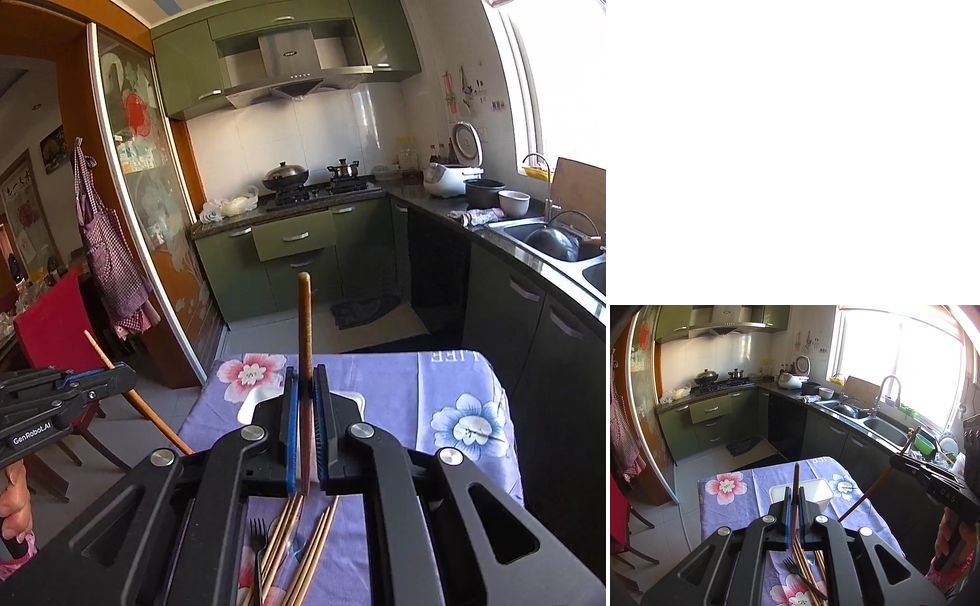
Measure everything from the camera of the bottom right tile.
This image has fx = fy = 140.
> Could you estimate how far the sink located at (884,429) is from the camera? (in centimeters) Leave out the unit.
100.9
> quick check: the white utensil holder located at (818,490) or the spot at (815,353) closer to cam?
white utensil holder located at (818,490)
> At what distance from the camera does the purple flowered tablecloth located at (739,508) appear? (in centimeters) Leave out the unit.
42.1
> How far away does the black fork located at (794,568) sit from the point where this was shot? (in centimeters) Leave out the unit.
29.0
